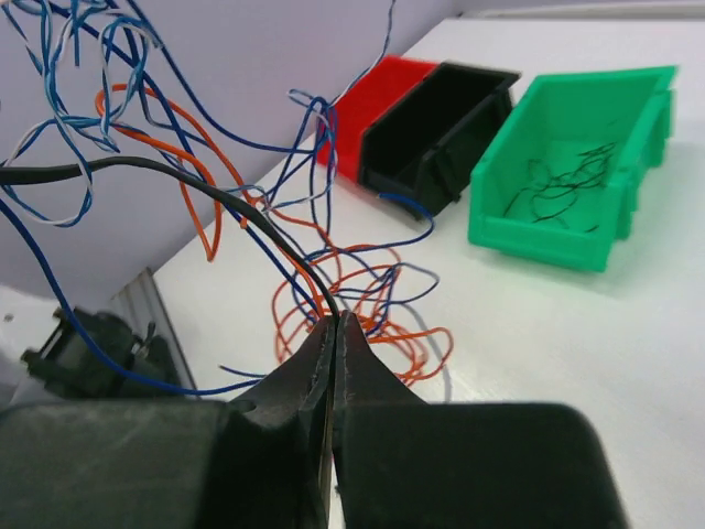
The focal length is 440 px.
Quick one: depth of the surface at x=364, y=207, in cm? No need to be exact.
56
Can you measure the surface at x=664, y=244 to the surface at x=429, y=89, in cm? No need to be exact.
31
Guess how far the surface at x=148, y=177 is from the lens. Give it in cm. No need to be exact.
68
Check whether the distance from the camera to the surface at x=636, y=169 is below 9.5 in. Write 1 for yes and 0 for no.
0
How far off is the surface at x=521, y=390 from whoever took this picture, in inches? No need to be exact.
13
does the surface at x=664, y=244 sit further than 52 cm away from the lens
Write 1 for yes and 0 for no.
0
